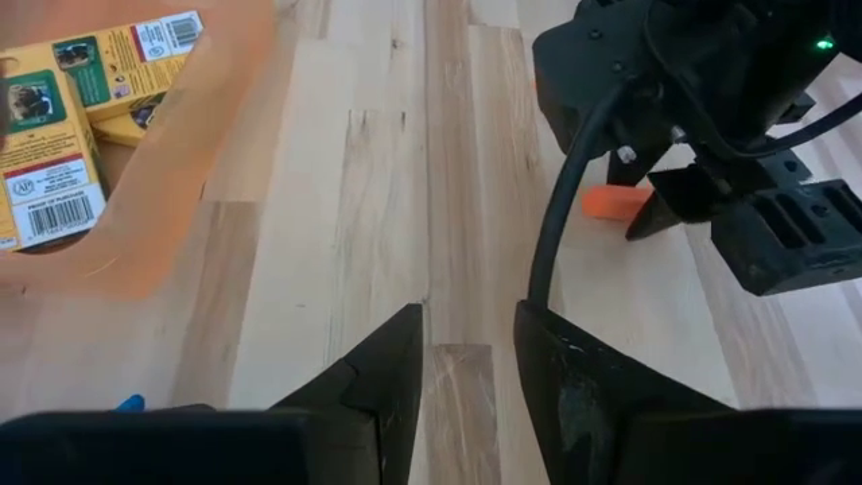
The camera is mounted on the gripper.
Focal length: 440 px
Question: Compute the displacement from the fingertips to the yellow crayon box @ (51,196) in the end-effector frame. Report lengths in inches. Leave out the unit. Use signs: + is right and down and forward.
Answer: [-8.5, -0.1, 5.2]

